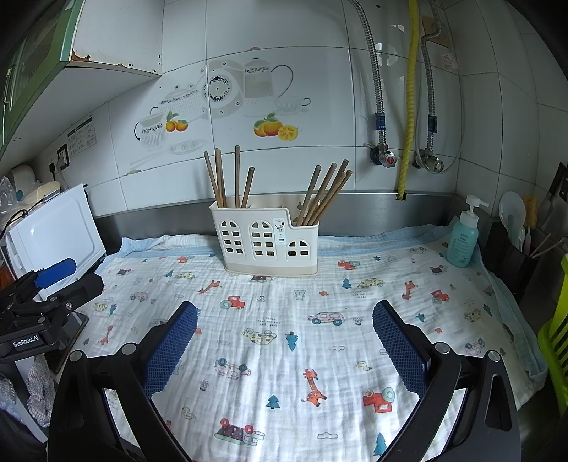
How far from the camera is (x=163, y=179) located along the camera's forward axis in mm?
503

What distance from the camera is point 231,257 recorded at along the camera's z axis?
42.6 cm

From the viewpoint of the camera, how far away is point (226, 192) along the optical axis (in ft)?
1.71

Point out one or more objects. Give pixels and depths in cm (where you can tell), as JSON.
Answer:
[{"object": "cartoon-print cloth", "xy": [284, 341], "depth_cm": 28.8}, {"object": "teal soap pump bottle", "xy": [463, 237], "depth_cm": 35.2}, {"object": "green basket", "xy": [557, 337]}, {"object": "white board", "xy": [53, 237]}, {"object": "cream plastic utensil holder", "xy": [264, 241], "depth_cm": 38.6}]

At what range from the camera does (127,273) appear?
0.45 m

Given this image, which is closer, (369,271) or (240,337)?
(240,337)

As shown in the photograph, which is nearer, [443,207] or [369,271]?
[369,271]

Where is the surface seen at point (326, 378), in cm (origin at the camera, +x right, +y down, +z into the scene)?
(5.4, 17.1, 23.1)

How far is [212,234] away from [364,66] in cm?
56.2

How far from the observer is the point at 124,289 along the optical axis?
1.293 feet

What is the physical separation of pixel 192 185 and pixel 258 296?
1.096 ft

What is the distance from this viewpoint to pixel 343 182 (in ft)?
0.93

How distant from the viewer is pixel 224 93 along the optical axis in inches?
15.74

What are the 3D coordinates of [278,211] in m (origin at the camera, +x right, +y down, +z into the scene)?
(-0.008, -0.048, 0.350)

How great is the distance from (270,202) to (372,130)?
296 mm

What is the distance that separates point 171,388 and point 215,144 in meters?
0.49

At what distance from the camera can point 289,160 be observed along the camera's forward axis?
47.8 centimetres

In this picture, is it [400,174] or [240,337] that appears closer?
[240,337]
